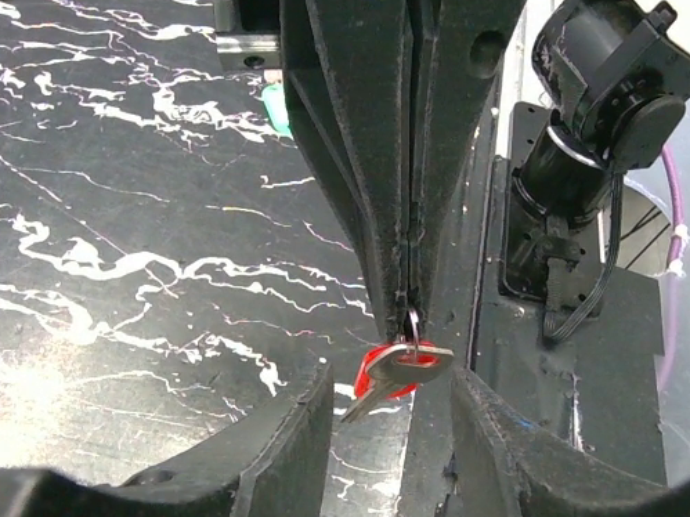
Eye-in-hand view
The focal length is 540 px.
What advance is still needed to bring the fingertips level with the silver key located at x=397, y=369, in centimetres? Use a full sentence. The forward distance from the fingertips along the gripper's pointing direction to the silver key located at x=397, y=369 is 0.8 cm.
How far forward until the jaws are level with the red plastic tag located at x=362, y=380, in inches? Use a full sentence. The approach depth from the fingertips to the red plastic tag located at x=362, y=380 is about 0.4 in.
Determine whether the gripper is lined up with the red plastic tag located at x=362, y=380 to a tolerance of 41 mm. Yep.
